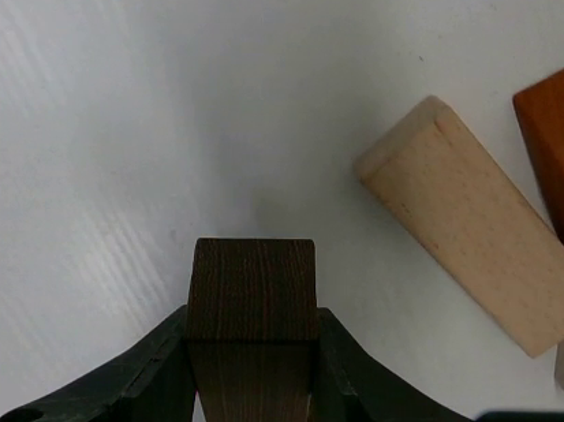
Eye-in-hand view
(1) Identify whichever of point (404, 372) and point (253, 232) lies farther from the camera.
Solution: Point (404, 372)
(2) What is the depth value of point (58, 219) in meters?
Solution: Approximately 0.164 m
(3) How far is point (238, 159) from me, looking through this camera in meters?
Solution: Approximately 0.158 m
